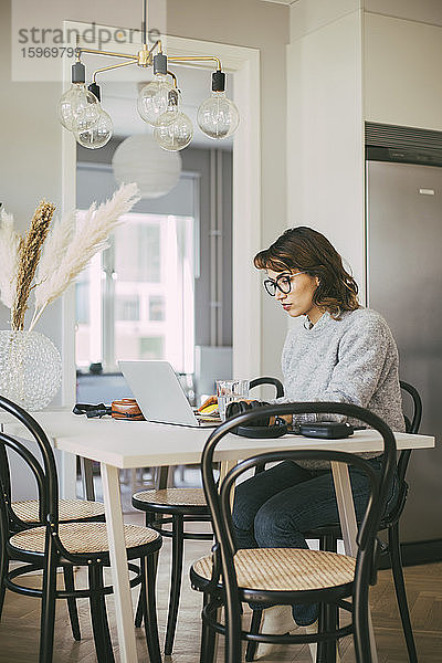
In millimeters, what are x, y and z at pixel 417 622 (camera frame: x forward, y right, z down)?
(3055, 676, 1004)

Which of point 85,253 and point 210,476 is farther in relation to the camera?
point 85,253

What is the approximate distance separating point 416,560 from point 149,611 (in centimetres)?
174

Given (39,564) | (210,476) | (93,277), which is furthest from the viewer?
(93,277)

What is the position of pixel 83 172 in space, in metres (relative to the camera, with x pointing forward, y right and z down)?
(7.46, -1.16, -1.33)

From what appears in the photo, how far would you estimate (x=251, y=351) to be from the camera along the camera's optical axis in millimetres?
4242

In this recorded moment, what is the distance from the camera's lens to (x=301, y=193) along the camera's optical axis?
426 centimetres

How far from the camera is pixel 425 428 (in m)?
3.87

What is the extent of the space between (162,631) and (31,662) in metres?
0.49

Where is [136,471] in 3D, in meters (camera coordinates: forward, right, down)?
(6.09, -0.58, 0.96)

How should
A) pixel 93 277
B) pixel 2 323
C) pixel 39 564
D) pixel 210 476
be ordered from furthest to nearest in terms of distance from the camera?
pixel 93 277
pixel 2 323
pixel 39 564
pixel 210 476

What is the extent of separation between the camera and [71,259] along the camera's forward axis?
8.61ft

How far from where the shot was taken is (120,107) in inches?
262

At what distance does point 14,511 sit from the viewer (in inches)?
103

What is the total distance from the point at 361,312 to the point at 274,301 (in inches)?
69.8

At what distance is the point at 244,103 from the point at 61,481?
198 cm

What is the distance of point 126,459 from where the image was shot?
175 cm

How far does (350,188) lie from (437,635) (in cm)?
190

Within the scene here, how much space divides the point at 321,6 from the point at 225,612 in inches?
124

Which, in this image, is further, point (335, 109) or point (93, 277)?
point (93, 277)

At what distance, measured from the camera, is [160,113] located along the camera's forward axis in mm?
2586

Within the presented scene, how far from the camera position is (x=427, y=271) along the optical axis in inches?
154

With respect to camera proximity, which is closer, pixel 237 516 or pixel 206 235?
pixel 237 516
